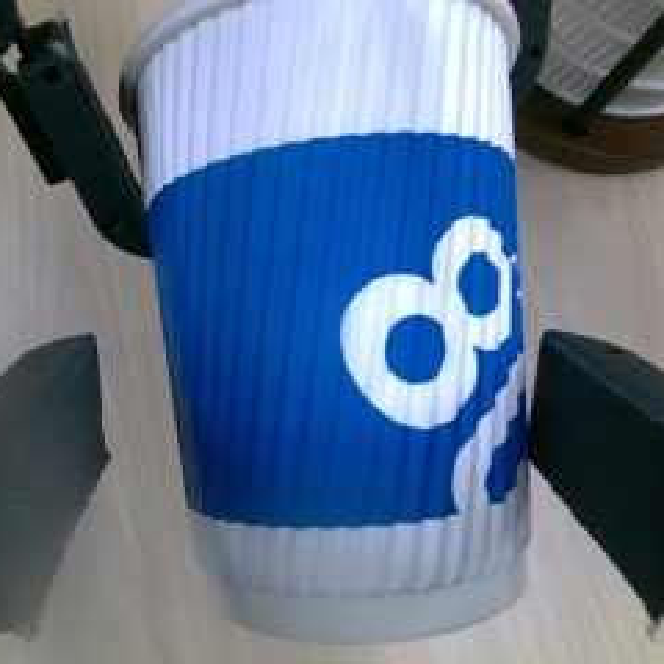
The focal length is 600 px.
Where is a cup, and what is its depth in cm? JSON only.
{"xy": [327, 344], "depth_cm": 8.0}
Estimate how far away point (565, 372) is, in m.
0.089
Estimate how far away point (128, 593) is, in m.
0.185
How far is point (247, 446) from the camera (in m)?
0.086
